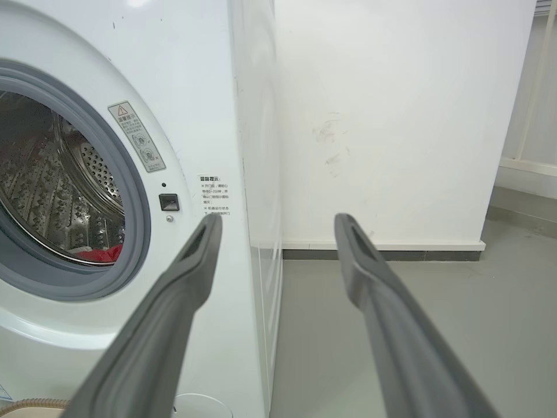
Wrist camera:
### I need to know if pixel column 553, row 139 is closer than 300 centimetres to the camera. True or false?
true

### Can you measure pixel column 267, row 277 to pixel column 326, row 339, in cm? Round it.
about 35 centimetres

### Is pixel column 326, row 339 less than 52 centimetres from the camera? True or false?
false

### How far from the camera would you say pixel column 4, row 159 is, in cm? Round it.
about 52 centimetres

